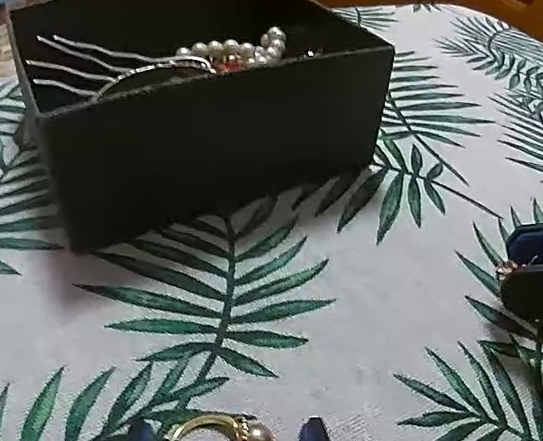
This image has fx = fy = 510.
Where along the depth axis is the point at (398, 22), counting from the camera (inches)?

About 14.6 in.

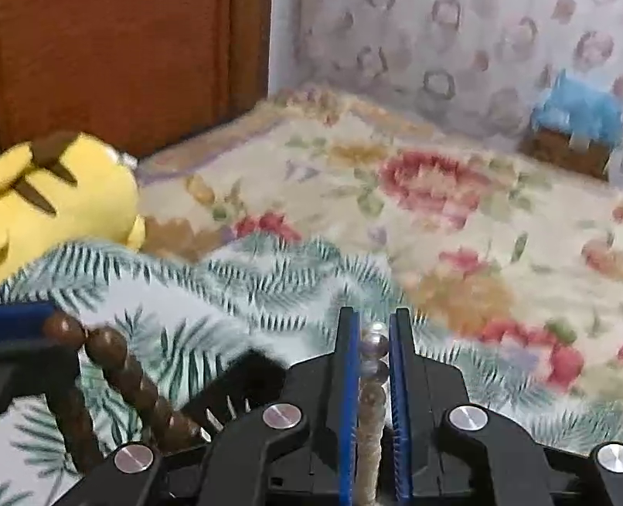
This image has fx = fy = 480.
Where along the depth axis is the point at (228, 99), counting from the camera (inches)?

About 54.0 in.

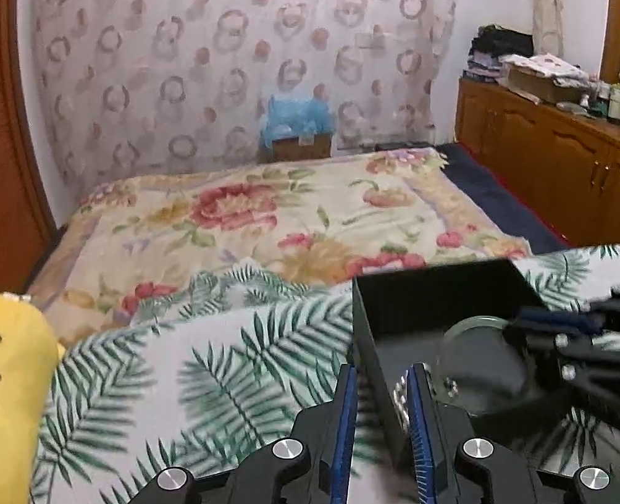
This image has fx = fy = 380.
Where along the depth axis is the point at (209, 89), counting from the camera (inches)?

About 71.4 in.

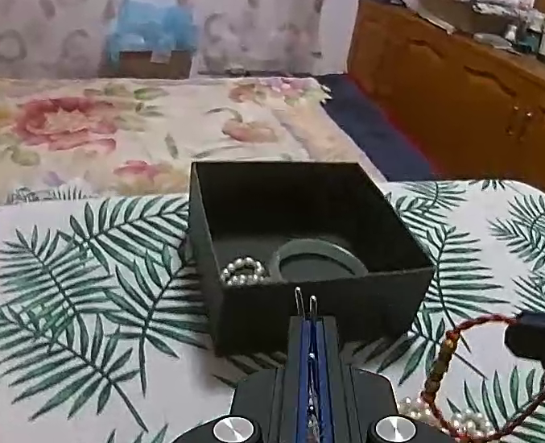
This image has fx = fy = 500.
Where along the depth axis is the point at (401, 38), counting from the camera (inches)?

About 77.9 in.

